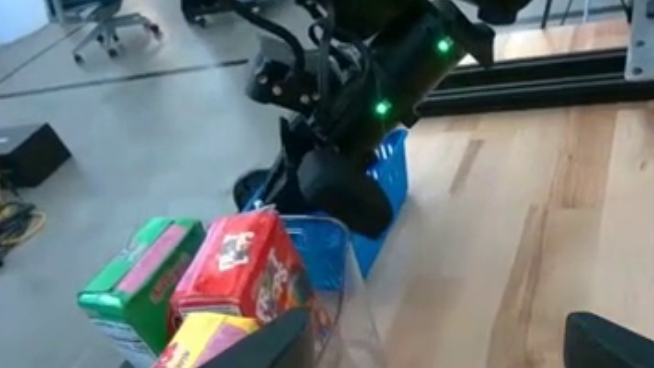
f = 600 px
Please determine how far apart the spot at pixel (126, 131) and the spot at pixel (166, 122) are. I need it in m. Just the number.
0.266
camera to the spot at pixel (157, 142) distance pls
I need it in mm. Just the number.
3159
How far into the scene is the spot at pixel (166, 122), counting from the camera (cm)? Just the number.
332.2
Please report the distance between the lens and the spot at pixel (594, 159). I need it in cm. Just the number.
48.3
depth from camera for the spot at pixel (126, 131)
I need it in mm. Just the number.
3421
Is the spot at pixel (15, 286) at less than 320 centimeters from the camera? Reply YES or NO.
YES
